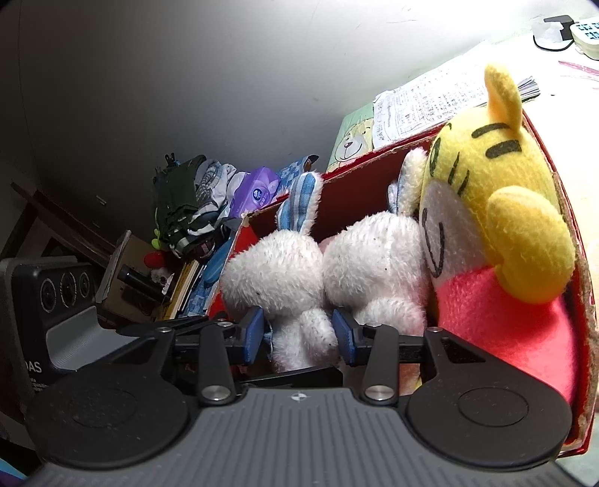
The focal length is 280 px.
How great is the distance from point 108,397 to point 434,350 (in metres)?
0.09

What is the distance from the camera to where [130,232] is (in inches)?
44.80

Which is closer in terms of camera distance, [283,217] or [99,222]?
[283,217]

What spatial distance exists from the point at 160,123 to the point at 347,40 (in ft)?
2.19

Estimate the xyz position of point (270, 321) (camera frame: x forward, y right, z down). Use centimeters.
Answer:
(16.8, -1.9, 4.8)

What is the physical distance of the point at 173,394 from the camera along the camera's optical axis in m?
0.05

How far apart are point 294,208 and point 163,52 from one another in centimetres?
71.4

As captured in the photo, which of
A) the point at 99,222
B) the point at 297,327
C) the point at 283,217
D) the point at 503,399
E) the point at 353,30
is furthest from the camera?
the point at 99,222

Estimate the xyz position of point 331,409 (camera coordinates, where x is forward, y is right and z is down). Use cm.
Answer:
(5.2, 0.7, 3.5)

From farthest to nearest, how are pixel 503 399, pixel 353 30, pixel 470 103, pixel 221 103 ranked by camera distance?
pixel 221 103, pixel 353 30, pixel 470 103, pixel 503 399

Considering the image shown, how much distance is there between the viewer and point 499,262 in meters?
0.09

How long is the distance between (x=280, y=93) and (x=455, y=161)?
0.63 meters

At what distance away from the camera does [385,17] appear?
0.40 metres

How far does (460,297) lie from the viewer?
11.1 cm

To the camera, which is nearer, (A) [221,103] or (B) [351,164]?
(B) [351,164]

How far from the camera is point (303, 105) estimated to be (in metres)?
0.65

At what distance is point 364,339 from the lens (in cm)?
9.7

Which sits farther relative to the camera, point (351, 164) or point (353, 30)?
point (353, 30)

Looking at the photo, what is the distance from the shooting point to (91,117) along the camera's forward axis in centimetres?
82.6

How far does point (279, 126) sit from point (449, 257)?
70.0 cm

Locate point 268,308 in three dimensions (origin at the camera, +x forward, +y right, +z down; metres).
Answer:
(0.162, -0.019, 0.038)

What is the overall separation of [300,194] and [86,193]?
1879mm

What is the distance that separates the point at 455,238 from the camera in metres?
0.12
